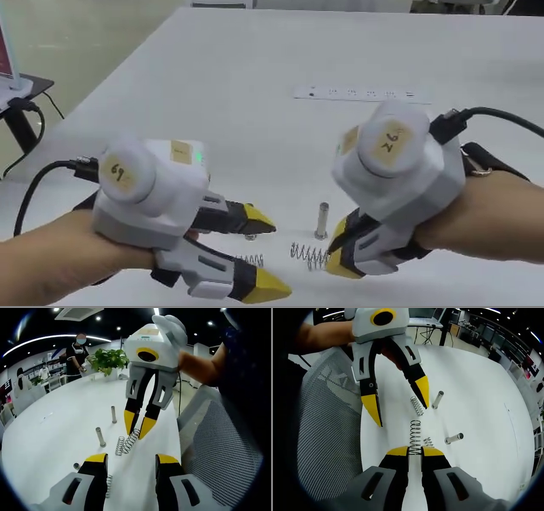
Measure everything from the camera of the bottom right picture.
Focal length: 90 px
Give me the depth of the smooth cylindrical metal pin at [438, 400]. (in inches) 7.6 inches.
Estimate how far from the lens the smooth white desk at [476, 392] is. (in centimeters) 26.5 centimeters.
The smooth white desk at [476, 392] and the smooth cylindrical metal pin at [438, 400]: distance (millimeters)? 198 millimeters.
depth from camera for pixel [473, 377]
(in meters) 0.307 meters.
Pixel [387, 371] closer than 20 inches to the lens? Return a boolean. True
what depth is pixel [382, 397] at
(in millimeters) 235 millimeters.
